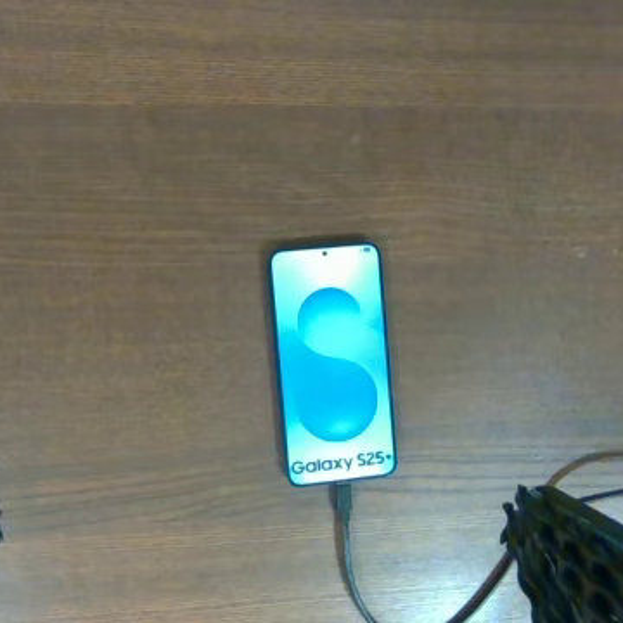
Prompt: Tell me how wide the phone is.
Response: It measures about 75 mm.

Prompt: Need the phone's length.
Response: Roughly 158 mm.

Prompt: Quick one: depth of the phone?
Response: I'd estimate 373 mm.

